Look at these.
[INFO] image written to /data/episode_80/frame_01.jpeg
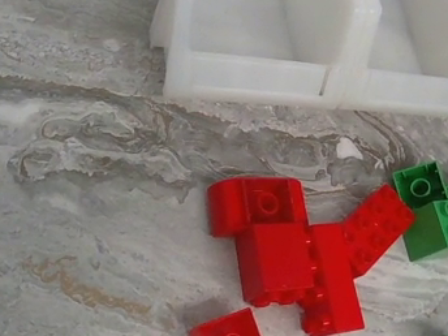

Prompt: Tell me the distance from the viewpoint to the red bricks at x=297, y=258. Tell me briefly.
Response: The red bricks at x=297, y=258 sits about 11.2 inches away.

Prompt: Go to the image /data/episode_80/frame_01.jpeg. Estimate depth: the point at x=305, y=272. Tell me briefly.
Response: I'd say 11.2 inches.

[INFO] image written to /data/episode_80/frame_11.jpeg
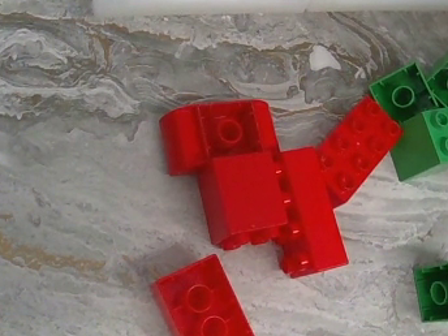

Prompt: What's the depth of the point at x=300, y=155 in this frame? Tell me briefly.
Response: 10.4 inches, roughly.

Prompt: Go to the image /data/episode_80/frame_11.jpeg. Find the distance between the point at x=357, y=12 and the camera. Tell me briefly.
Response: Approximately 13.6 inches.

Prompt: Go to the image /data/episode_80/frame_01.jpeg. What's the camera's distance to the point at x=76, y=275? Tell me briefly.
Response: Looks like 10.8 inches.

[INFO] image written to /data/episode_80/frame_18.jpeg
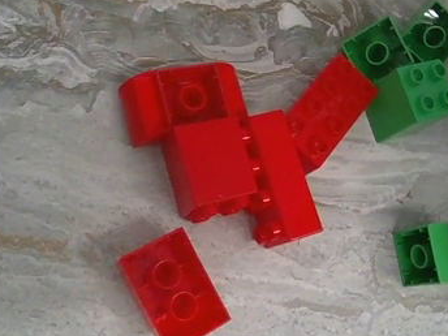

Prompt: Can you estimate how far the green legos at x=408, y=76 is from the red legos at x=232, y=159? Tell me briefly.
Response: Around 4.3 inches.

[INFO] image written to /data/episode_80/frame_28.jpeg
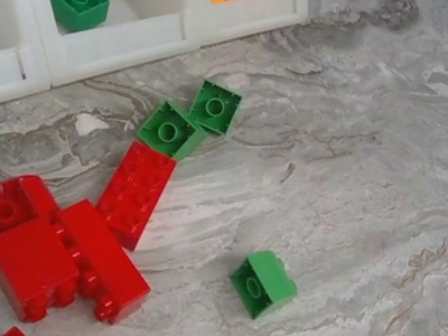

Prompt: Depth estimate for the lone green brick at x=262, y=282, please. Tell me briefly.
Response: Around 11.6 inches.

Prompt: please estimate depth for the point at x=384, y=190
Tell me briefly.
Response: Roughly 16.3 inches.

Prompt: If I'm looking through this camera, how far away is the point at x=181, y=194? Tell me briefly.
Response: Maybe 13.6 inches.

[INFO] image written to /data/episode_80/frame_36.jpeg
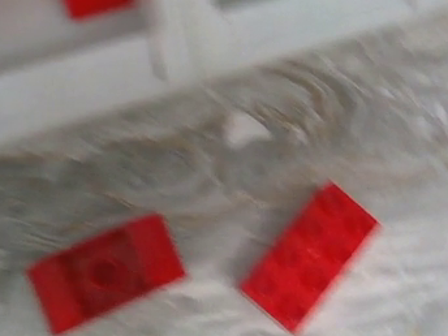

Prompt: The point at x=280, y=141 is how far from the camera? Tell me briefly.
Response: About 9.9 inches from the camera.

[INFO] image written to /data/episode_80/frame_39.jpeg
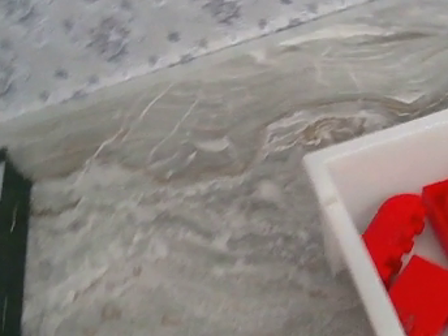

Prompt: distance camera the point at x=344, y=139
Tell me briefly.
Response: I'd say 15.6 inches.

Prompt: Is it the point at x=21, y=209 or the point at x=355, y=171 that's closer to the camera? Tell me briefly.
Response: Pretty sure it's the point at x=355, y=171.

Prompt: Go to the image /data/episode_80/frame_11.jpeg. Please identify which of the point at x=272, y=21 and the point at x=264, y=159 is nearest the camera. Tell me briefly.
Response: Looks like the point at x=264, y=159.

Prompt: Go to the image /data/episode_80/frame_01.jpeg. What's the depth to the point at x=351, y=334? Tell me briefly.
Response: It's roughly 12.3 inches from the lens.

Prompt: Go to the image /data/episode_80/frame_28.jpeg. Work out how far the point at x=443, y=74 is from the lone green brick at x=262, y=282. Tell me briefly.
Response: Around 14.3 inches, point to point.

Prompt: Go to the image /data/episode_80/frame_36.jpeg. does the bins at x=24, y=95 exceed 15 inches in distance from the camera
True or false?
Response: false

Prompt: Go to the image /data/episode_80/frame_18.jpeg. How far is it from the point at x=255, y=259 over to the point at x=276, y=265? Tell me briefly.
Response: My estimate is 0.5 inches.

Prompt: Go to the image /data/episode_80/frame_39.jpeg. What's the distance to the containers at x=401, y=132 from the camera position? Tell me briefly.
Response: 11.2 inches, roughly.

